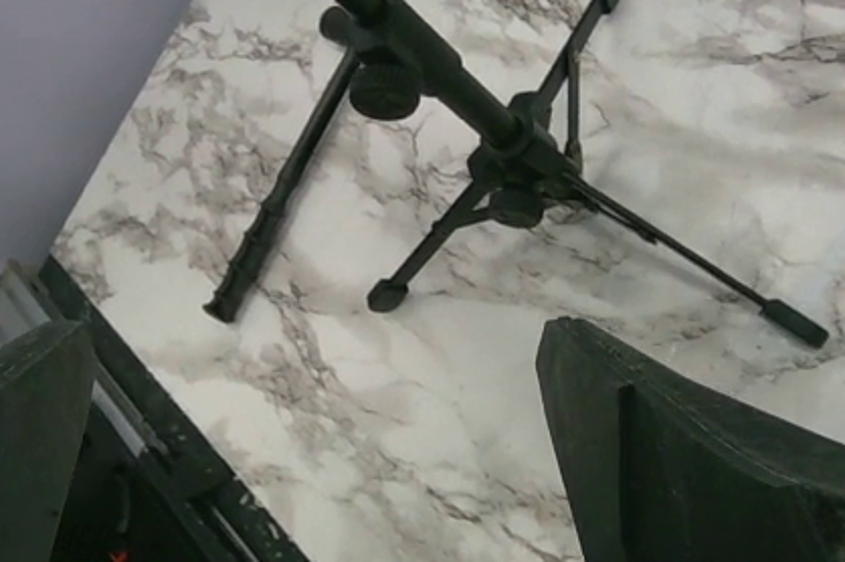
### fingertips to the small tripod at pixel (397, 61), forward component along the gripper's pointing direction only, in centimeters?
11.1 cm

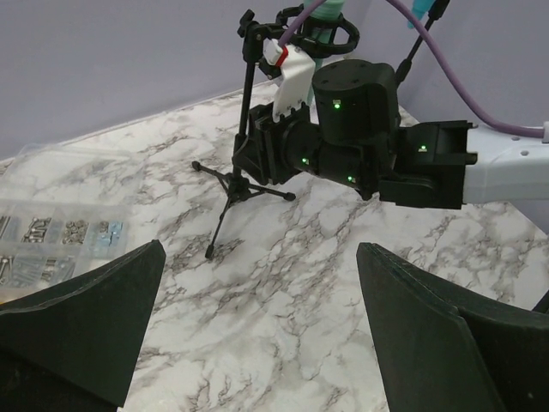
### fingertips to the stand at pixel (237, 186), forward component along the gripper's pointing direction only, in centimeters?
29.5 cm

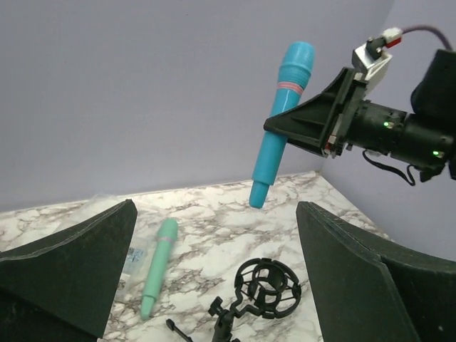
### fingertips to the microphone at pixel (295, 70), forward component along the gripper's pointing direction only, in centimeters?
26.1 cm

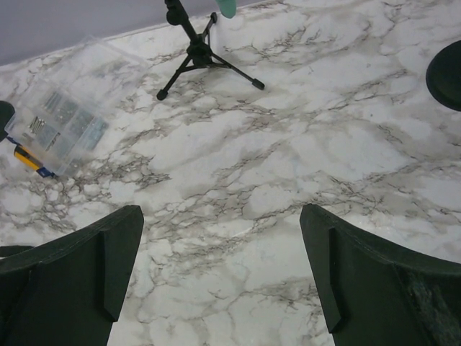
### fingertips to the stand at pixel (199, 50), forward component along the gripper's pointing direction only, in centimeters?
37.3 cm

